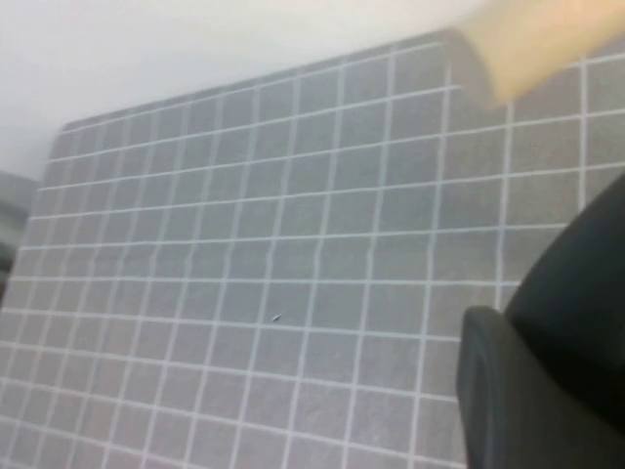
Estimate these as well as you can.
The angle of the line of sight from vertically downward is 39°.
